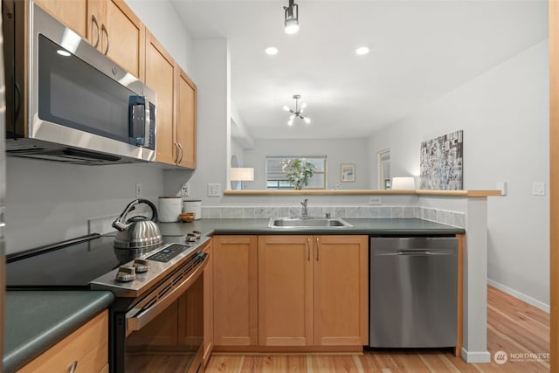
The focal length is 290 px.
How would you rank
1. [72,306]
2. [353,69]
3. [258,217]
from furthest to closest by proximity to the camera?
1. [353,69]
2. [258,217]
3. [72,306]

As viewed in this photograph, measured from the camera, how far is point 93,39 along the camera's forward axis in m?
1.13

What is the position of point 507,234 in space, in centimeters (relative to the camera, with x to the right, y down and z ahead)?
(244, 51, 314)

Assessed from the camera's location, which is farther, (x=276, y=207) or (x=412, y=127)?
(x=412, y=127)

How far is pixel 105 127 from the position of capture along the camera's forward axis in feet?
3.59

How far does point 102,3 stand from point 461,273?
2410 millimetres

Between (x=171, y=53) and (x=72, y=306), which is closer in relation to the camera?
(x=72, y=306)

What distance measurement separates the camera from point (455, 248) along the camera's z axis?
1.89m

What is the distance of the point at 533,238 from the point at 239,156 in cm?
631

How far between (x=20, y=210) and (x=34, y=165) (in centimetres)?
19

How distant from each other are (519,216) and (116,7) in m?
3.72

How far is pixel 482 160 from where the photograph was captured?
3.53 meters

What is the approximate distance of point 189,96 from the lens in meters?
2.34

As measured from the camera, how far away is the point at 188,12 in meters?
2.30

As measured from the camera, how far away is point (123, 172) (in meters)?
1.82

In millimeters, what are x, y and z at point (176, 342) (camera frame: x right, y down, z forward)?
(-417, 635, 1197)

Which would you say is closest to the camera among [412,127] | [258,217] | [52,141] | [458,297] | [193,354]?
[52,141]

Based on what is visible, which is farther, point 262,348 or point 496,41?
point 496,41

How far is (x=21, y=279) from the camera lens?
2.90 feet

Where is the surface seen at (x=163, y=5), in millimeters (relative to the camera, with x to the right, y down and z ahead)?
(-819, -1280, 2086)

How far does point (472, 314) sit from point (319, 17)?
95.5 inches

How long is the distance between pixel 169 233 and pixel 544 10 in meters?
3.25

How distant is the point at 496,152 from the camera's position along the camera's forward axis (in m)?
3.31
